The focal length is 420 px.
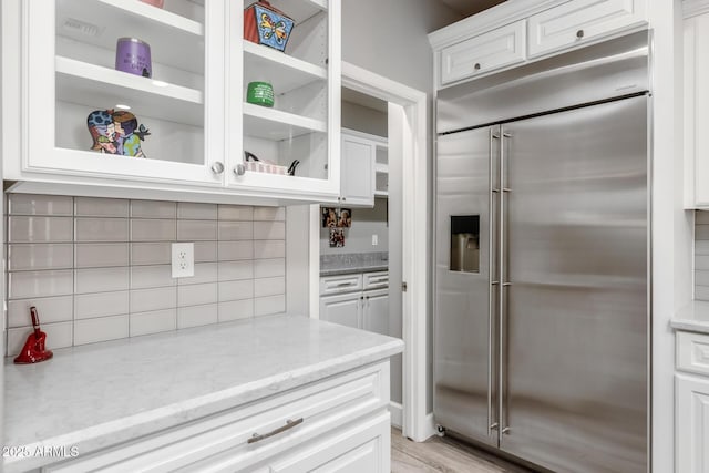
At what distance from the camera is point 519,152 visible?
2.10 m

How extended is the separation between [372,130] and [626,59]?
3115 mm

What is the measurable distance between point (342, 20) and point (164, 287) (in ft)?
4.94

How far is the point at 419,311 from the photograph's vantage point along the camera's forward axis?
2480mm

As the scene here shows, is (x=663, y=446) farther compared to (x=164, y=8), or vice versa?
(x=663, y=446)

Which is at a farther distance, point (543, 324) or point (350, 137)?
point (350, 137)

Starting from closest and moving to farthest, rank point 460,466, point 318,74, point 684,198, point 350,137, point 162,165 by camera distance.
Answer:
1. point 162,165
2. point 318,74
3. point 684,198
4. point 460,466
5. point 350,137

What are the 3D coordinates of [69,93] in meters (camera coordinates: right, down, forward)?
(-0.69, -0.34, 1.00)

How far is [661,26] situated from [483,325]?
155cm

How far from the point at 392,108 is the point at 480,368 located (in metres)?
1.74

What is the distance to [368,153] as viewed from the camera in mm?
4211

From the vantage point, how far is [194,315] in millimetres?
1536

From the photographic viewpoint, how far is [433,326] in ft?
8.17

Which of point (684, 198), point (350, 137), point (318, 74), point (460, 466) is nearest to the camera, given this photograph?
point (318, 74)

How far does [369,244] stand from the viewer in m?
4.68

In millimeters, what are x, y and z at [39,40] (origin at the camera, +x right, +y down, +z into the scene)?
(-702, -437, 926)

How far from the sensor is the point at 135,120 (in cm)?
115

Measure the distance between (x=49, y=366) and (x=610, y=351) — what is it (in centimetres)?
205

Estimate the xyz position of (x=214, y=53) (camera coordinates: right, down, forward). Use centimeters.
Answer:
(-41, -53, 121)

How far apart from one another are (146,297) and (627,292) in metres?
1.89

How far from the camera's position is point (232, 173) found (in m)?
1.25

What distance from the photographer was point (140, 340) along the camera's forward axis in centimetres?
134

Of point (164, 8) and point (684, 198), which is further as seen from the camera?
point (684, 198)
